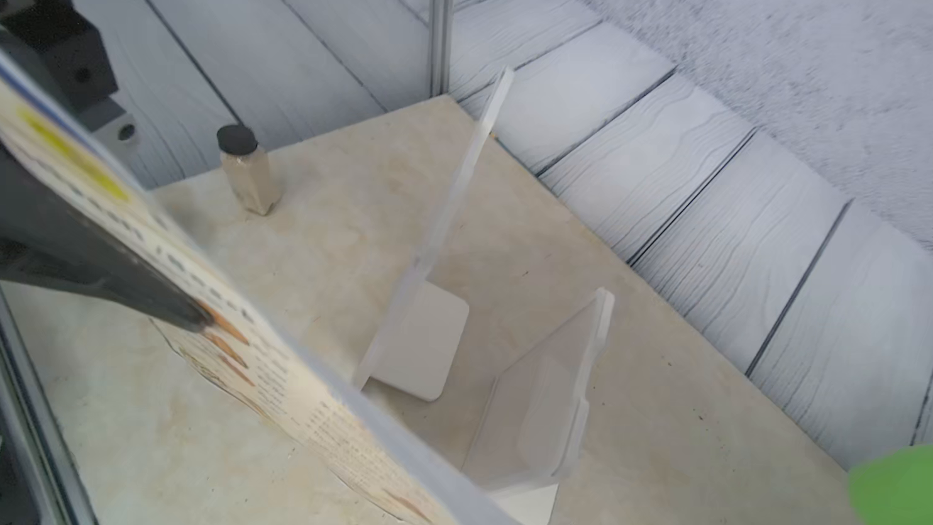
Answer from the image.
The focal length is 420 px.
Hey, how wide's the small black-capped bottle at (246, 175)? The small black-capped bottle at (246, 175): about 6.0 cm.
